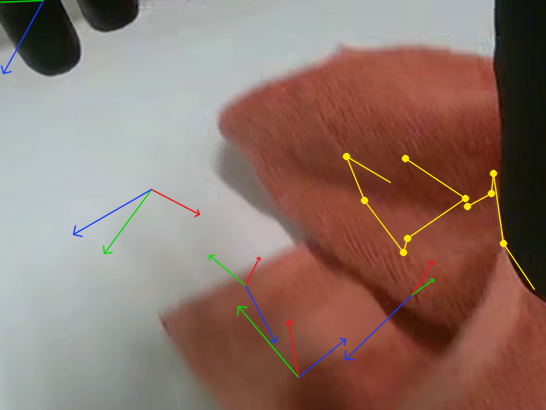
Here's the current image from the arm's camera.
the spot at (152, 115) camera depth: 47 centimeters
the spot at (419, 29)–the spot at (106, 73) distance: 26 centimeters
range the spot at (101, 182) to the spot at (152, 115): 8 centimeters
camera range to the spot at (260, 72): 51 centimeters
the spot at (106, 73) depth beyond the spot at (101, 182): 15 centimeters
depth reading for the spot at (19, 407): 29 centimeters
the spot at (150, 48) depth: 59 centimeters
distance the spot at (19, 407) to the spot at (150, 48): 37 centimeters
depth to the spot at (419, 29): 55 centimeters
